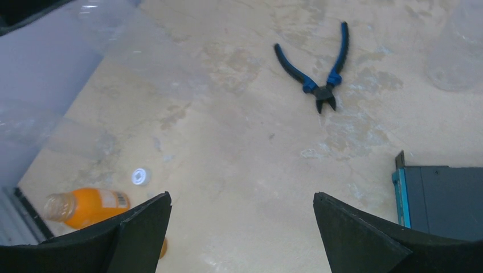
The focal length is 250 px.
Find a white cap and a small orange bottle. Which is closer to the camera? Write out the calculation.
White cap: pixel (141, 174), depth ~ 43.3 cm
Small orange bottle: pixel (81, 207), depth ~ 35.8 cm
Compare the depths: 35.8 < 43.3
Closer to the camera: small orange bottle
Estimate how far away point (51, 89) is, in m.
0.556
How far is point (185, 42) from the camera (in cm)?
50.9
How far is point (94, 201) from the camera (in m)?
0.373
